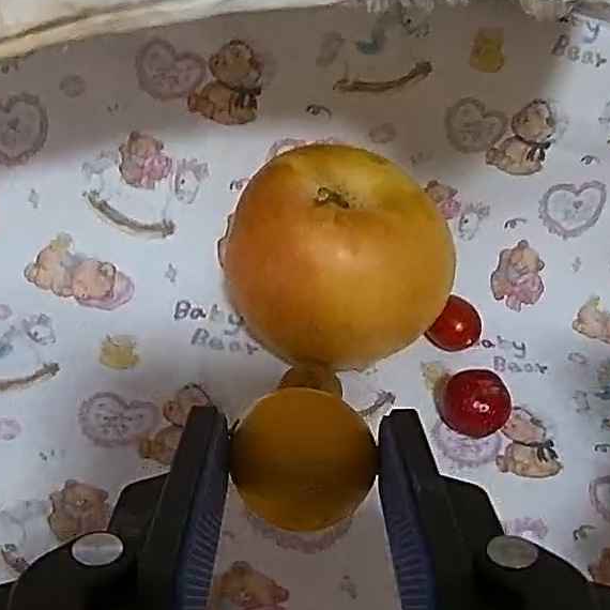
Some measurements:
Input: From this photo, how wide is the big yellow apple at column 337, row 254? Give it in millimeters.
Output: 83 mm
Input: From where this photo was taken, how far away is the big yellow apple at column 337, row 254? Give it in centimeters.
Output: 21.5 cm
